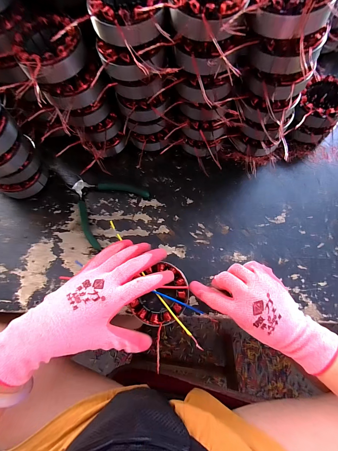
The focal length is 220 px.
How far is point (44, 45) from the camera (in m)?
0.267
